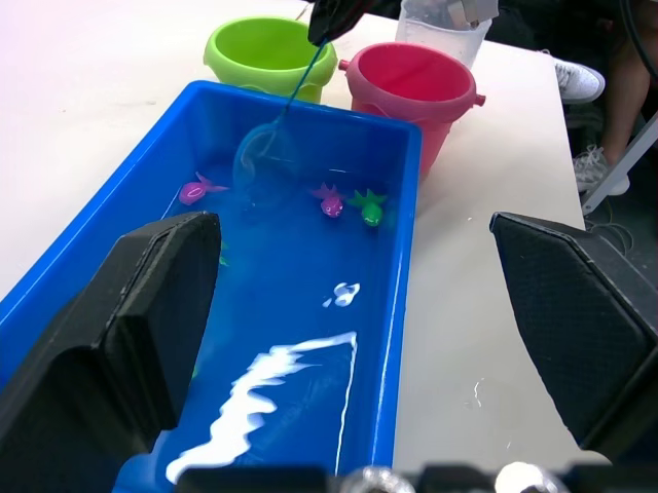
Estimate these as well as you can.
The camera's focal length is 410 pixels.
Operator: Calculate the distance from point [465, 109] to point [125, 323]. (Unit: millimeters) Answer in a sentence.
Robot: It comes to 329 millimetres.
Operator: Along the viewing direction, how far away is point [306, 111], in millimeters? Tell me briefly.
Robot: Approximately 310 millimetres.
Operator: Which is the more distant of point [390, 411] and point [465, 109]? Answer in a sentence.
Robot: Point [465, 109], it's more distant.
